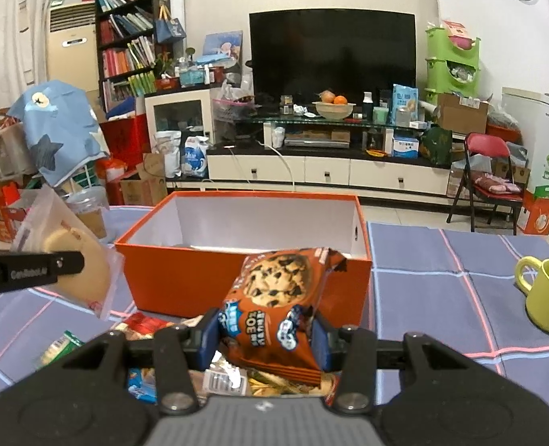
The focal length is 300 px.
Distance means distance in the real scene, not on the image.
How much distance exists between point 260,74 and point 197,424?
196.8 centimetres

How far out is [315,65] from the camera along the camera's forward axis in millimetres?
1637

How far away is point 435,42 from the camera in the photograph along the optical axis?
1.454 m

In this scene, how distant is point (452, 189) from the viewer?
1.450 meters

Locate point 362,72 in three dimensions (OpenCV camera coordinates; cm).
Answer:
(52.2, -90.1, 157.8)

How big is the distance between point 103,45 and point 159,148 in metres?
1.172

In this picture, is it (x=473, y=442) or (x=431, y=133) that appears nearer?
(x=473, y=442)

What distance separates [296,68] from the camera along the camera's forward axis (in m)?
1.673

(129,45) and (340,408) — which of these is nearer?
(340,408)

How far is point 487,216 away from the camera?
1.474 metres

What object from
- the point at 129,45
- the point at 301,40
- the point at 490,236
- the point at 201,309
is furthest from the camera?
the point at 129,45

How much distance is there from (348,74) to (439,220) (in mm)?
990

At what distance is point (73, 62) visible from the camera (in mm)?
1746

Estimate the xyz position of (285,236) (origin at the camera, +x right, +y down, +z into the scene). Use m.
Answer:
(0.017, 0.021, 0.464)

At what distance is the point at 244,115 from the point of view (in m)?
1.744

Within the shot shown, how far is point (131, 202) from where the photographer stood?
165.2cm

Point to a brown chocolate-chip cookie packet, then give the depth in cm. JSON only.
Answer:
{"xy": [278, 300], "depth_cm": 12.3}

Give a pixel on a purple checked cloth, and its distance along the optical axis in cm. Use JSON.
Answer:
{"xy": [438, 280], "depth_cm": 39.7}

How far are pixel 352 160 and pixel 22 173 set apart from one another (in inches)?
74.98
